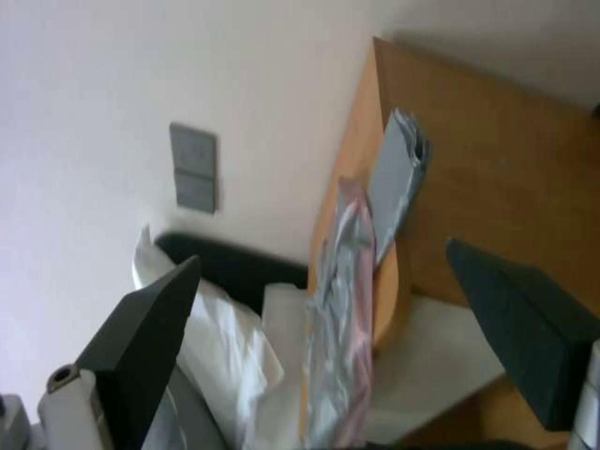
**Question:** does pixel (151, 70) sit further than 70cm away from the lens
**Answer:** no

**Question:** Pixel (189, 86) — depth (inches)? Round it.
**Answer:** I'd estimate 21in.

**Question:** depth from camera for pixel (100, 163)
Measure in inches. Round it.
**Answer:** Pixel (100, 163) sits about 25in away.

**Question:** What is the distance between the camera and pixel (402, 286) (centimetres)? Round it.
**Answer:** Pixel (402, 286) sits about 24cm away.

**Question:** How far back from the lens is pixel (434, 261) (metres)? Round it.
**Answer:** 0.25m from the camera.

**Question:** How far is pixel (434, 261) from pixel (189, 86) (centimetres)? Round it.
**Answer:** Somewhere around 46cm.

